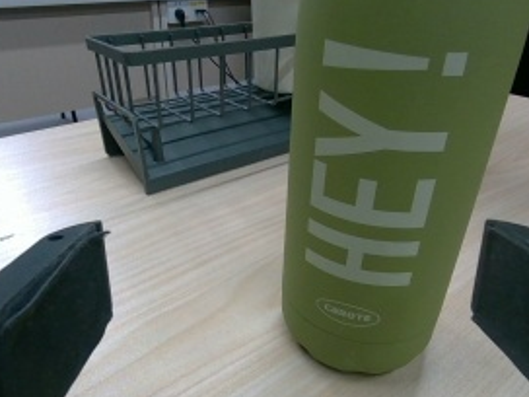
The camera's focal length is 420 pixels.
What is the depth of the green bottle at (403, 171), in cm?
13.7
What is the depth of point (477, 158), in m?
0.129
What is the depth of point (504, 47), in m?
0.112
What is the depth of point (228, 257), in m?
0.252
